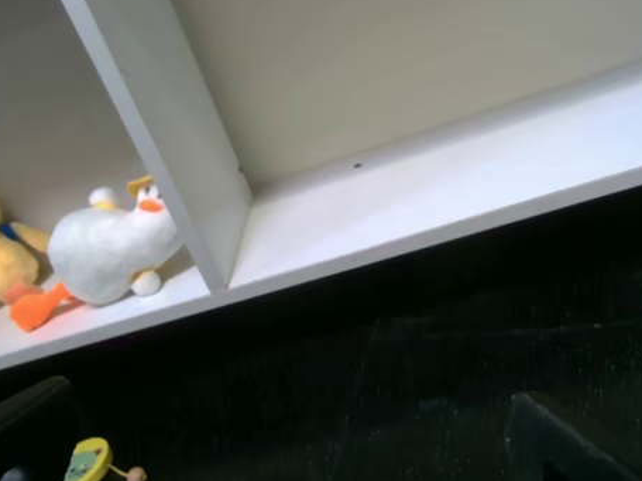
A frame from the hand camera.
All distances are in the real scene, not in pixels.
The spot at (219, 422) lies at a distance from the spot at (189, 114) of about twenty-three centimetres.
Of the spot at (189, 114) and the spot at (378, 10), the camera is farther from the spot at (378, 10).
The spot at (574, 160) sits thirty-two centimetres from the camera.
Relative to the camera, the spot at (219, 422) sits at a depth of thirty-four centimetres.
